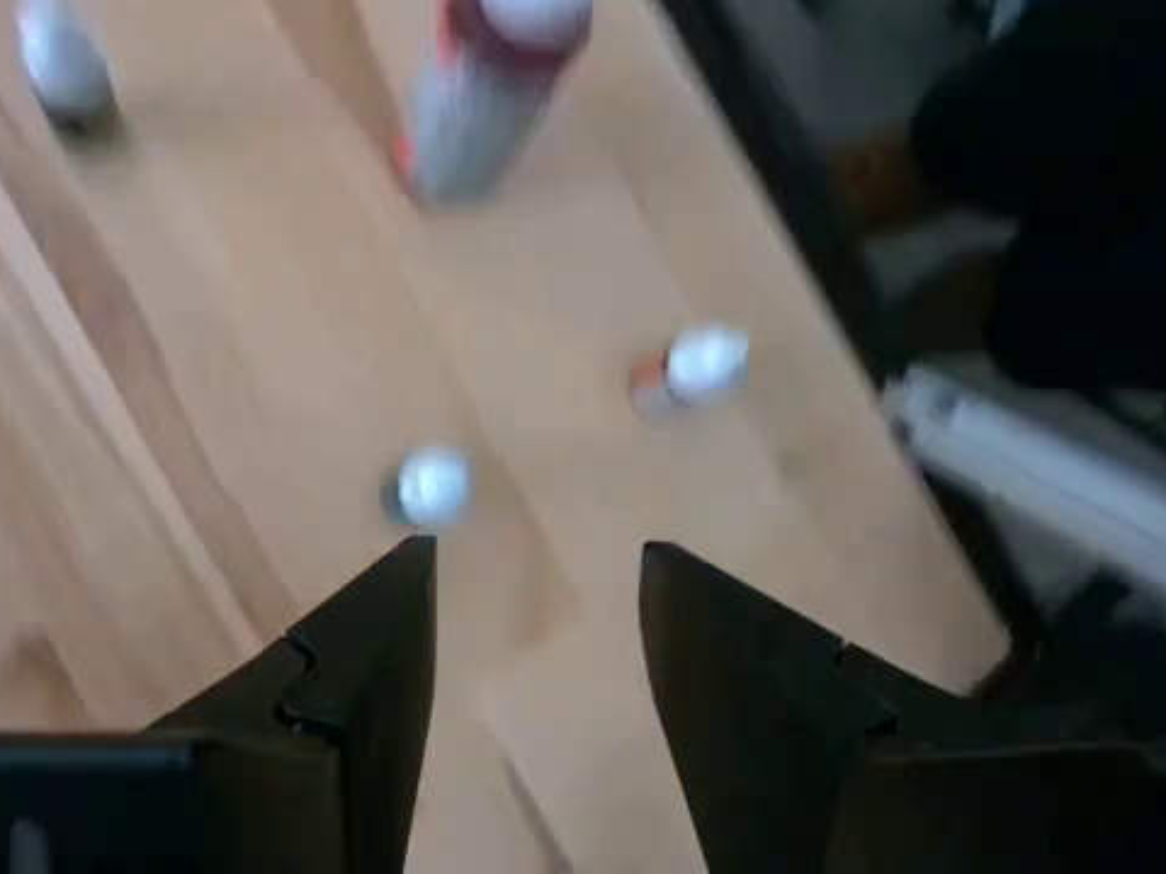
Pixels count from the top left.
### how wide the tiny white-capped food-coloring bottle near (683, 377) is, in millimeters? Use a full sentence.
The true width of the tiny white-capped food-coloring bottle near (683, 377) is 22 mm.

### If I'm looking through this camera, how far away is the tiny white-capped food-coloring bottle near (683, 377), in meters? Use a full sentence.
The camera sees the tiny white-capped food-coloring bottle near (683, 377) at a depth of 0.233 m.

